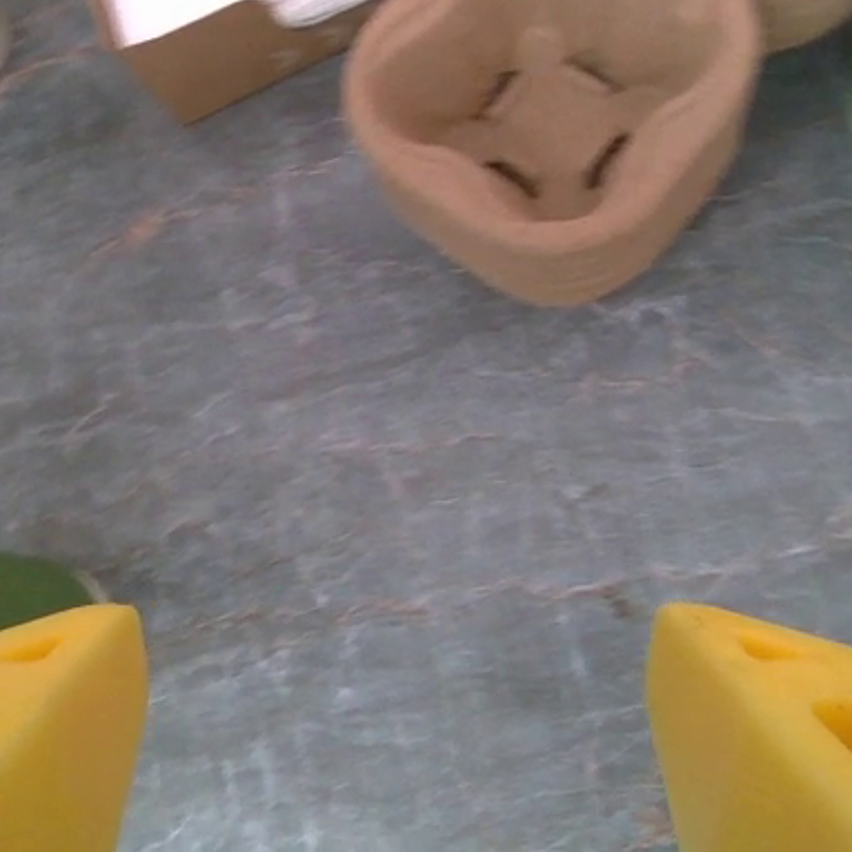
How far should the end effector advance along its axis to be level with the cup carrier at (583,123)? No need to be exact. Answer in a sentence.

Along the gripper's pointing direction, the cup carrier at (583,123) lies ahead of the fingertips by 0.21 m.

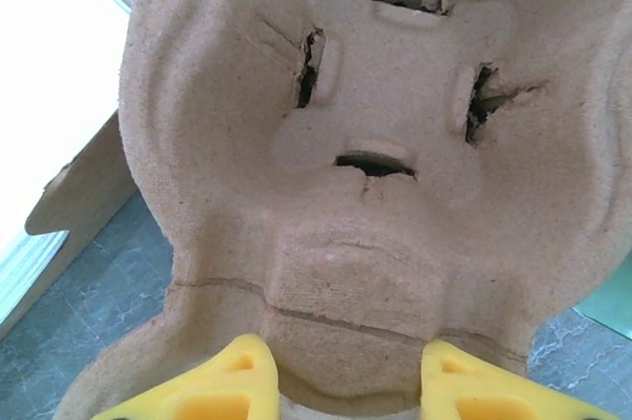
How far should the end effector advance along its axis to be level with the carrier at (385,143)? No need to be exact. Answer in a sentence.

Along the gripper's pointing direction, the carrier at (385,143) lies ahead of the fingertips by 0.03 m.

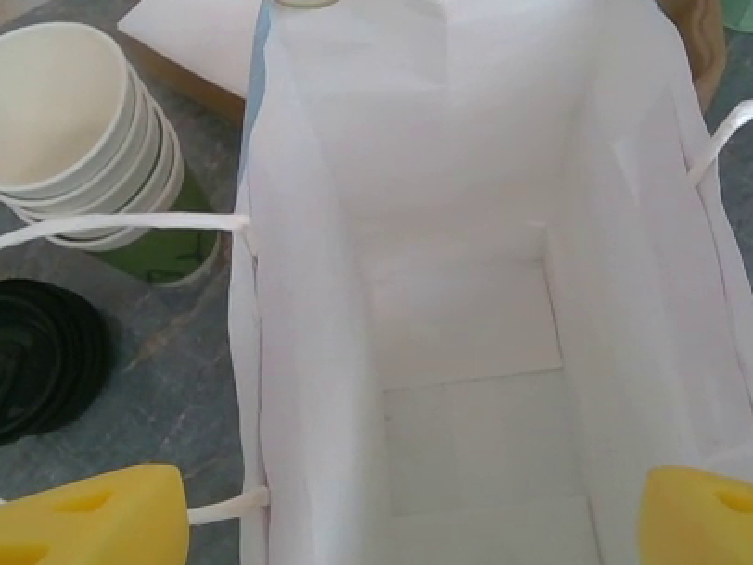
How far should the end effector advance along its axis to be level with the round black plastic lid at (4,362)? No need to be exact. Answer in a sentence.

Along the gripper's pointing direction, the round black plastic lid at (4,362) lies ahead of the fingertips by 0.26 m.

